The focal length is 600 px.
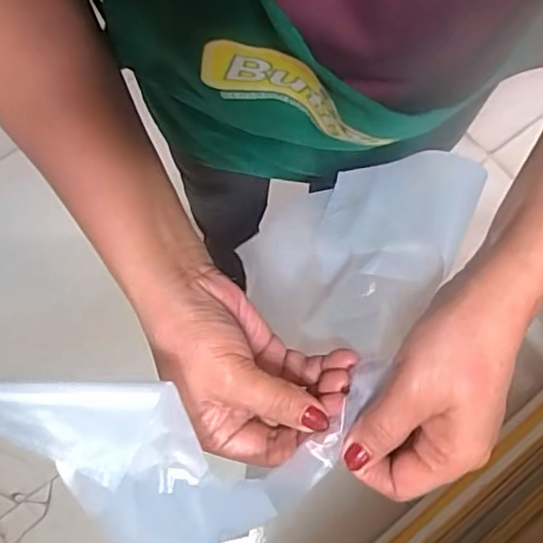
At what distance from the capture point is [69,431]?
0.847ft

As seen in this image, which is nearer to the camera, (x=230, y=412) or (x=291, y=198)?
(x=230, y=412)

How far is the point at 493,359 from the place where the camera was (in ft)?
0.91

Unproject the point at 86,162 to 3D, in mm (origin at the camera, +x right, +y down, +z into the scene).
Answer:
(-97, -58, 309)

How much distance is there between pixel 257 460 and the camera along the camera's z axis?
0.31 m

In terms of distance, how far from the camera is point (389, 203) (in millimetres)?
367

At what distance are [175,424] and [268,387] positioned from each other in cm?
5.3

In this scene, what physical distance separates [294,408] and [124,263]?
4.52 inches

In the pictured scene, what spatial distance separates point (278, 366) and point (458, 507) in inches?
28.66

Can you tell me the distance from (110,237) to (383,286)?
0.15 metres

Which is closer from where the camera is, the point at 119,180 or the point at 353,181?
the point at 119,180

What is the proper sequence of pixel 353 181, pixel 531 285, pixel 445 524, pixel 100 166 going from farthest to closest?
pixel 445 524, pixel 353 181, pixel 100 166, pixel 531 285

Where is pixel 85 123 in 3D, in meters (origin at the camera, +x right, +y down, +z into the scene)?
(-0.098, -0.078, 0.310)

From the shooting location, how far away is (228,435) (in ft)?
1.02

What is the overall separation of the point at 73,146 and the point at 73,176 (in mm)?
16

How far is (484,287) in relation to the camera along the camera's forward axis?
0.28 meters

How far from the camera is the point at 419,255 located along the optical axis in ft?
1.09

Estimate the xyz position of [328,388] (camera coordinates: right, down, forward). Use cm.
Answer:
(3.0, 6.2, 31.8)

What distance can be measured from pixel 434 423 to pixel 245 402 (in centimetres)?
9.1

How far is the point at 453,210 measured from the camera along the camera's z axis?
33.1 centimetres

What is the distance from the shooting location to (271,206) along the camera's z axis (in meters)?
0.93

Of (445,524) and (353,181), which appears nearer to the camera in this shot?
(353,181)

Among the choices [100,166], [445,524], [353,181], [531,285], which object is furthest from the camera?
[445,524]
